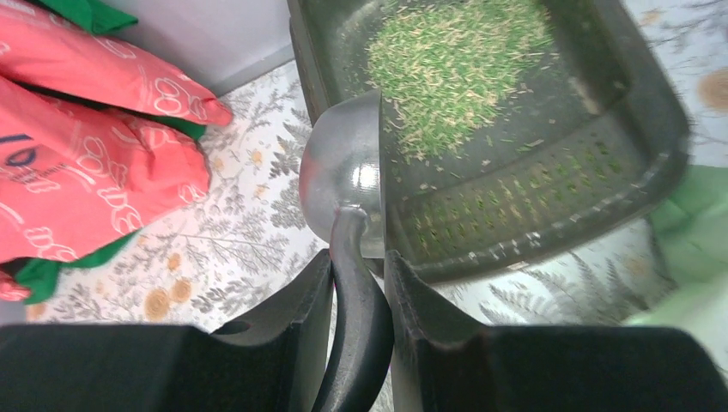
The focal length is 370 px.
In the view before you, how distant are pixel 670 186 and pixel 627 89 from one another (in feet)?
0.26

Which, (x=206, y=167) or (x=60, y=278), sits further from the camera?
(x=60, y=278)

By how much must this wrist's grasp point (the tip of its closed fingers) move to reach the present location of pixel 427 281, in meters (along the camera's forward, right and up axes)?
(0.127, 0.049, -0.035)

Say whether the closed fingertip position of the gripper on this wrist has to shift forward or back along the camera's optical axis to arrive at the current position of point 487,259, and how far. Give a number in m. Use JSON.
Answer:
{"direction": "forward", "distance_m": 0.114}

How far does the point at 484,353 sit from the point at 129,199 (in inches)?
18.19

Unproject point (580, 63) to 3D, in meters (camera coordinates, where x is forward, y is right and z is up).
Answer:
(0.326, 0.192, 0.131)

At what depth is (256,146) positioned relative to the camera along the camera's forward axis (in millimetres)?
445

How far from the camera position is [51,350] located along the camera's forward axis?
32 millimetres

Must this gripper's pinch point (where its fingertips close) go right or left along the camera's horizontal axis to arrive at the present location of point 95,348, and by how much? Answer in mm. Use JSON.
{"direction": "left", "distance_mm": 22}

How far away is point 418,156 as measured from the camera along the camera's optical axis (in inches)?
14.51

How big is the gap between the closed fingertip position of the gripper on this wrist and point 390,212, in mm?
151

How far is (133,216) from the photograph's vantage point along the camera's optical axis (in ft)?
1.40

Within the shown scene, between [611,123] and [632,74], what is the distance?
0.04m

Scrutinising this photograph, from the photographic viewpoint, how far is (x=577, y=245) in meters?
0.25

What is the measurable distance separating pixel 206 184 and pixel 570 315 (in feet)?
1.34

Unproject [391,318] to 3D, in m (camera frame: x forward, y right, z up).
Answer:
(0.110, 0.007, -0.032)

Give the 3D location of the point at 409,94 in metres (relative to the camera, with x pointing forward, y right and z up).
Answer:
(0.388, 0.046, 0.121)

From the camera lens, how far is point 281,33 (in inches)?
17.31

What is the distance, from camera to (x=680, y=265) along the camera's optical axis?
0.882 feet

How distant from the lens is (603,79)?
0.30 metres

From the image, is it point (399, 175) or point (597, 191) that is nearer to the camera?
point (597, 191)

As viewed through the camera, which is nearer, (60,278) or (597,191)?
(597,191)

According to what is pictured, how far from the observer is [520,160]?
0.889 feet

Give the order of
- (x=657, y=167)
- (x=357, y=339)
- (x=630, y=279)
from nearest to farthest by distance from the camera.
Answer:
(x=357, y=339) → (x=657, y=167) → (x=630, y=279)

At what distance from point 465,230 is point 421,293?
183mm

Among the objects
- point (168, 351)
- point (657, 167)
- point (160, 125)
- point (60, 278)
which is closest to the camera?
point (168, 351)

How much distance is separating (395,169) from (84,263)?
1.457ft
